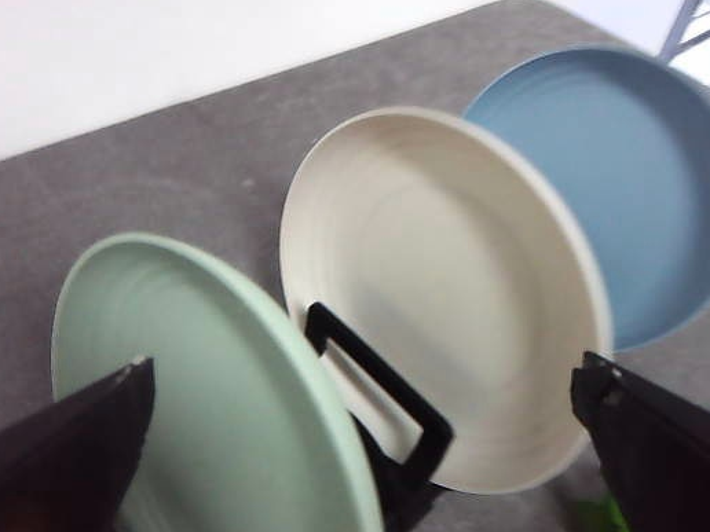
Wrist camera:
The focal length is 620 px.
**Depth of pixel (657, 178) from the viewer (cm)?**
Approximately 39.6 centimetres.

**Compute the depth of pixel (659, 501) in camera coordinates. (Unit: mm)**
Approximately 57 millimetres.

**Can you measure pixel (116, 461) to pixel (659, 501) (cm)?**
Approximately 7.5 centimetres.

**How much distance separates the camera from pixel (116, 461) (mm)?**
Approximately 96 millimetres.

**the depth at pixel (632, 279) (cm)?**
Approximately 40.8 centimetres.

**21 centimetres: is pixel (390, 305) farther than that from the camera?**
Yep.

